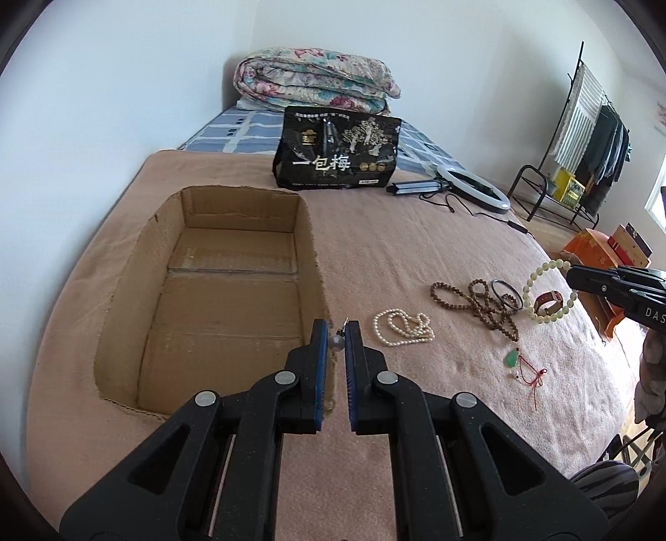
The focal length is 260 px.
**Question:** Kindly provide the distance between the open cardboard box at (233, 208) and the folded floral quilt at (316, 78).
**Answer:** 93.3 cm

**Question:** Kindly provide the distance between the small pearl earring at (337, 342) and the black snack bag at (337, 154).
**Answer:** 39.0 cm

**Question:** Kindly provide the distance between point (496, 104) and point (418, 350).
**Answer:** 209.5 cm

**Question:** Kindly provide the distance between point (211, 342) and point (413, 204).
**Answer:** 44.0 cm

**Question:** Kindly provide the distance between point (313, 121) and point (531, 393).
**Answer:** 51.6 cm

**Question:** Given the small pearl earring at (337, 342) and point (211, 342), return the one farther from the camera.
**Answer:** Point (211, 342).

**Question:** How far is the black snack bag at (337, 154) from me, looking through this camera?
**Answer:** It's 43.4 cm away.

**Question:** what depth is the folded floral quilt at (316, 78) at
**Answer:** 89.7 cm, roughly.

